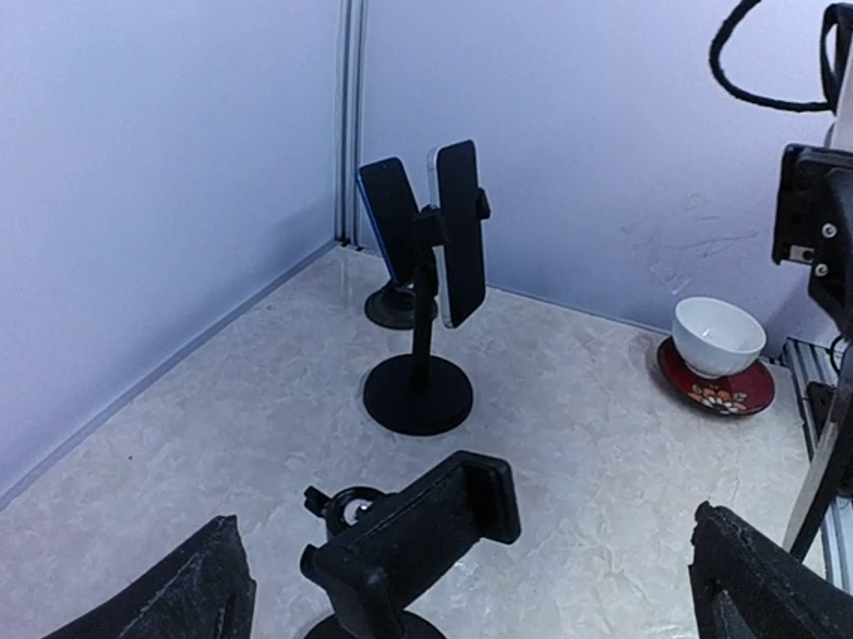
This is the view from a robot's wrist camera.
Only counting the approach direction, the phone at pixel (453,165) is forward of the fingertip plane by 34 cm.
